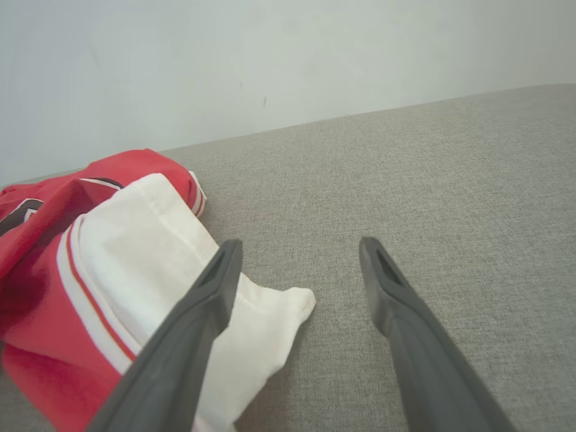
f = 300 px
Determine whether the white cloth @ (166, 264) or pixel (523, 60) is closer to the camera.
the white cloth @ (166, 264)

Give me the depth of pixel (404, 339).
2.6 inches

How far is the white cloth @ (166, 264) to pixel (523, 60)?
24.3 inches

